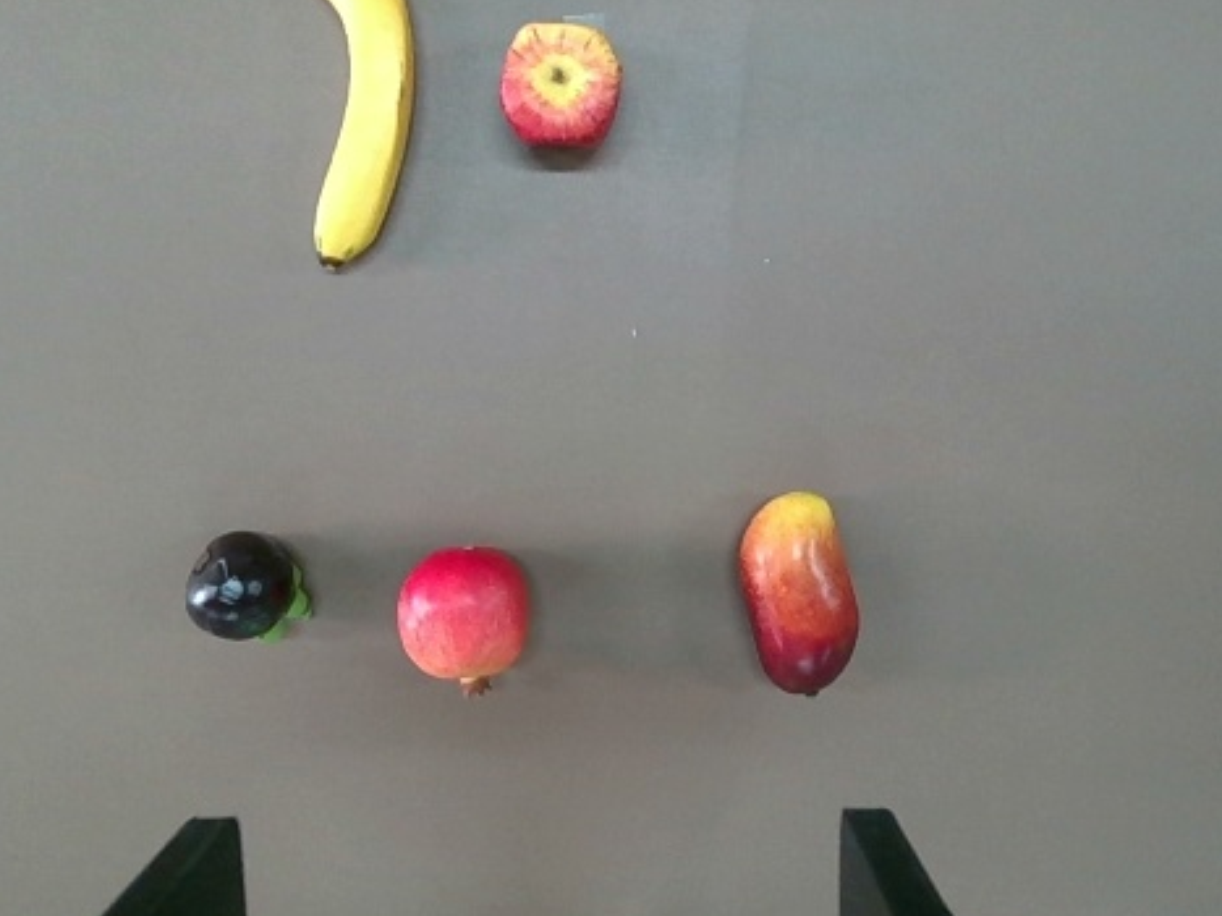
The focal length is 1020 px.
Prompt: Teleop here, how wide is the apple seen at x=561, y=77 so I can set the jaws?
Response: 60 millimetres

